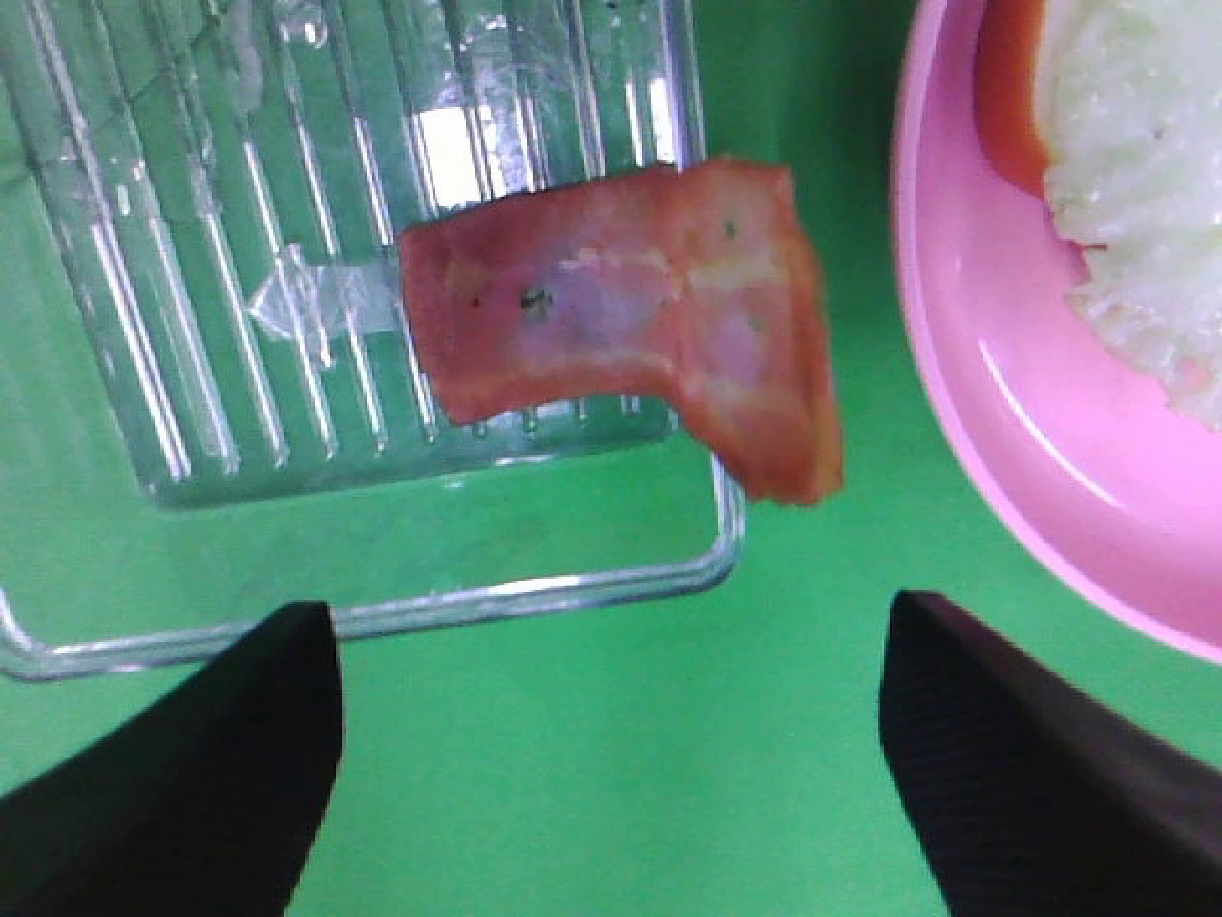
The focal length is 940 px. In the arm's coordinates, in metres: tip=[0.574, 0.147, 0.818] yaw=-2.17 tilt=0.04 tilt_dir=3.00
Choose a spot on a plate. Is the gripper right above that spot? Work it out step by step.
Plate: at (1100, 478)
Where the gripper would land: (594, 408)
Gap right in the picture: about 0.106 m
Gap up in the picture: about -0.009 m
Picture right, in the arm's axes = (cos(yaw), sin(yaw)) = (cos(-2.17), sin(-2.17)) = (-0.564, -0.826)
Picture up, in the arm's axes = (-sin(yaw), cos(yaw)) = (0.826, -0.564)
Move = gap right * picture right + gap up * picture up = 0.106 * (-0.564, -0.826) + (-0.009) * (0.826, -0.564) = (-0.067, -0.082) m
Target = tip + move = (0.574, 0.147) + (-0.067, -0.082) = (0.507, 0.065) m
Length of the move = sqrt((-0.067)^2 + (-0.082)^2) = 0.106 m
Lined up (within 0.02 m)? 0.106 >= 0.02, so no
